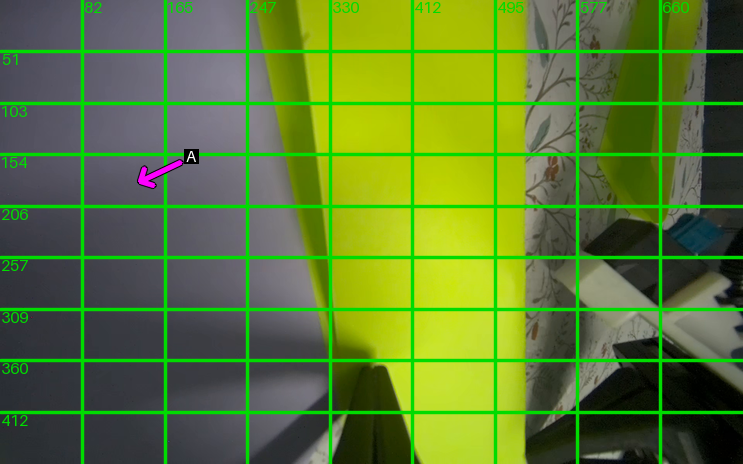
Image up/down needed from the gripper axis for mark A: up
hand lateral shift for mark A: 5.2 cm to the left
